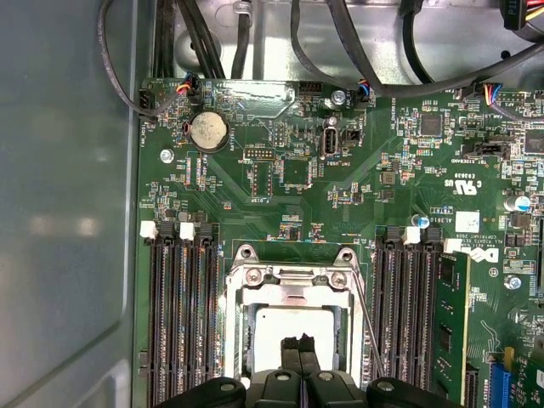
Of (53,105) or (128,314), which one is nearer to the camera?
(53,105)

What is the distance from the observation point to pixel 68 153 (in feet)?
0.43

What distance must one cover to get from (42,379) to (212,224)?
0.09 m

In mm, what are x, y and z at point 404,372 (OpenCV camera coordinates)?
(74, 90, 184)

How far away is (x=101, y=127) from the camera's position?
15.5 cm

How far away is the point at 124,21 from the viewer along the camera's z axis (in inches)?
6.70

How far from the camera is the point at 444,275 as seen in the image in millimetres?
171

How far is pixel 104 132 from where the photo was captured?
157mm

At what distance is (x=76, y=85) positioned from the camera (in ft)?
0.44

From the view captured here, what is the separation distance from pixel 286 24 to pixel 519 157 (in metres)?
0.15

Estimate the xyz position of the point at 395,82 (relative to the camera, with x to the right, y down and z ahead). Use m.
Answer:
(0.074, -0.075, 0.199)

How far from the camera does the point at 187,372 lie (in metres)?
0.19

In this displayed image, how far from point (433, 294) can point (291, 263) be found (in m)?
0.08

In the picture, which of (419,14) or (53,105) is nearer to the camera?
(53,105)

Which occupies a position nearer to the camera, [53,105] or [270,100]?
[53,105]

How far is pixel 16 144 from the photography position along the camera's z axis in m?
0.10

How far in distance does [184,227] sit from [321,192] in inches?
2.98
